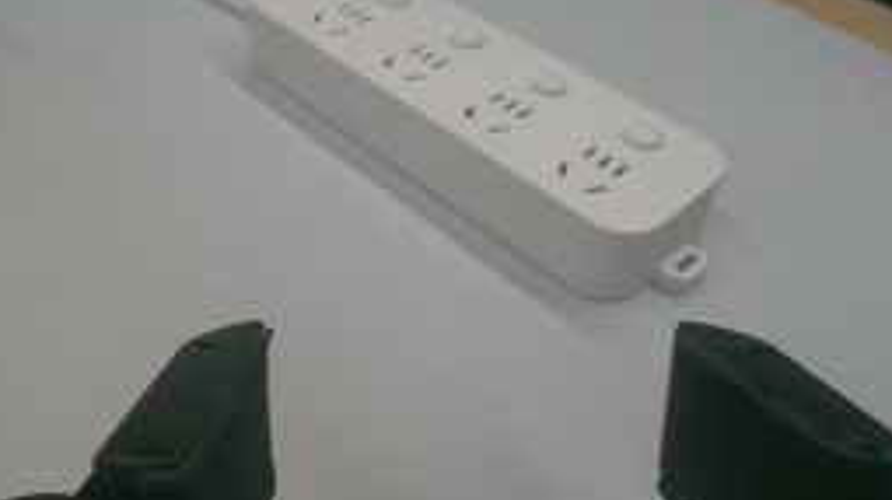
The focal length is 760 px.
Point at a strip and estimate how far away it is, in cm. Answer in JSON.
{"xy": [484, 106], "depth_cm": 26.7}
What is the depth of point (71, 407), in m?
0.22
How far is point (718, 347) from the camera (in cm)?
9.2
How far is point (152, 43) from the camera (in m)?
0.34
